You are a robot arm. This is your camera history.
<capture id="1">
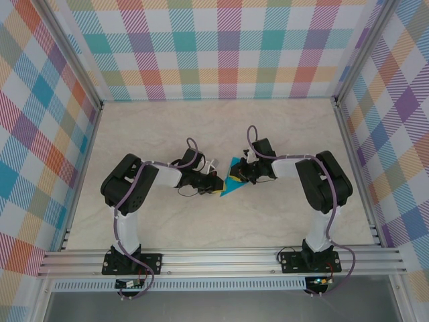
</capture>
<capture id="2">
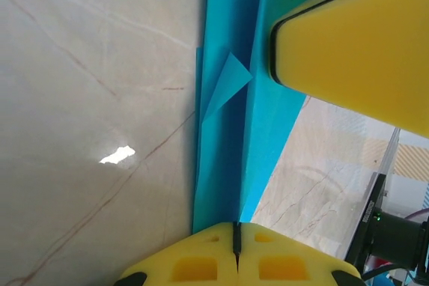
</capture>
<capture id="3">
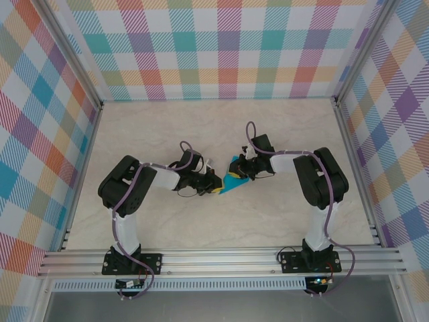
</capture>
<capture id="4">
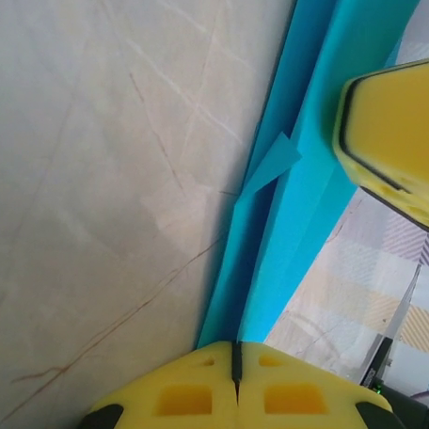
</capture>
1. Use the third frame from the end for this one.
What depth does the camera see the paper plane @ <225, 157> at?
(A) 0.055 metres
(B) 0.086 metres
(B) 0.086 metres
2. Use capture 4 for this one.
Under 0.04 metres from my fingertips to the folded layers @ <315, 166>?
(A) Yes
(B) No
(B) No
